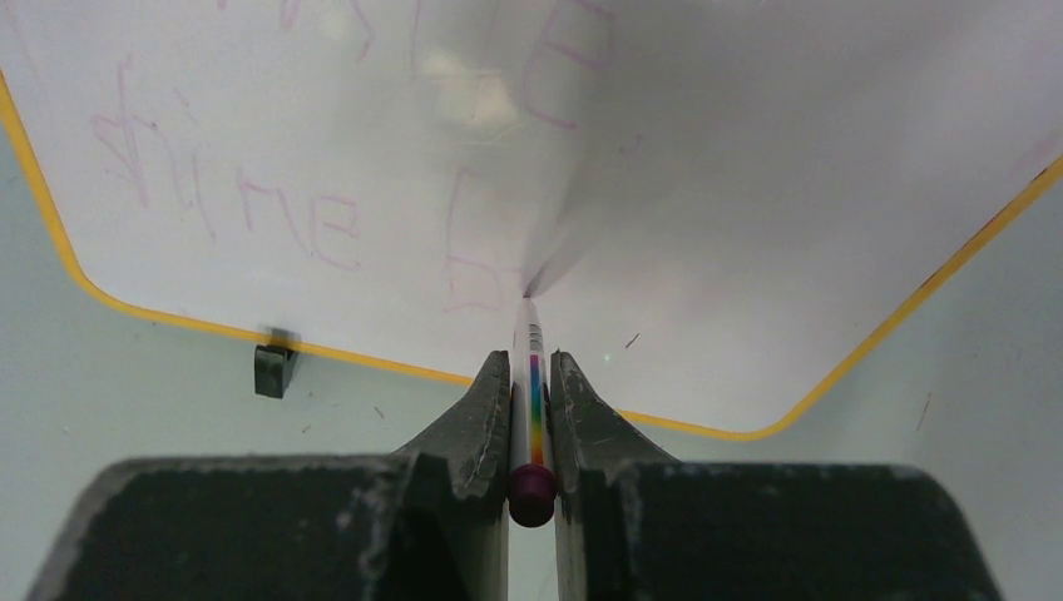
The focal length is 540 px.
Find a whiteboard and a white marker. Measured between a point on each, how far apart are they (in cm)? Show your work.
Whiteboard: at (779, 188), depth ~ 18.9 cm
White marker: at (532, 415), depth ~ 10.9 cm
Gap in the image plane ~ 10.7 cm
Depth gap = 18.9 - 10.9 = 8.0 cm
Distance = sqrt(gap in the image plane**2 + depth gap**2) = sqrt(10.7**2 + 8.0**2) = 13.4 cm
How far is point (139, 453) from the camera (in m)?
0.262
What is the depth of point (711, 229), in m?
0.202
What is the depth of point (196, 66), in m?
0.167
